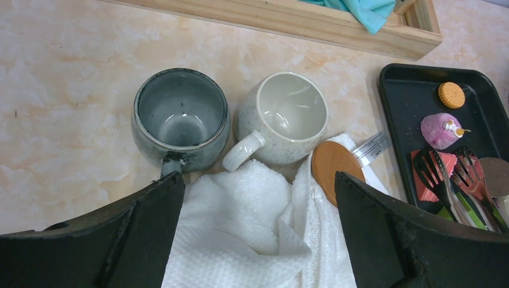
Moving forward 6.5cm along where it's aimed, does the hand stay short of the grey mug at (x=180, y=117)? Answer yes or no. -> Yes.
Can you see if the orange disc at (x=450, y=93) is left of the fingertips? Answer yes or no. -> No.
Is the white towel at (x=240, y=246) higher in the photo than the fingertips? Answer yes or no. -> No.
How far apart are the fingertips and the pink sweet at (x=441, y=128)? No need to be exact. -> The distance from the fingertips to the pink sweet at (x=441, y=128) is 36cm.
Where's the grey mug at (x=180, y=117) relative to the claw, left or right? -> Relative to the end effector, the grey mug at (x=180, y=117) falls on the left.
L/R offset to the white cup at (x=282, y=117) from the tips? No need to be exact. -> The lateral offset of the white cup at (x=282, y=117) from the gripper fingertips is 3cm to the right.
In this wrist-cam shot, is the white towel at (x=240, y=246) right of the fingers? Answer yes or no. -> No.
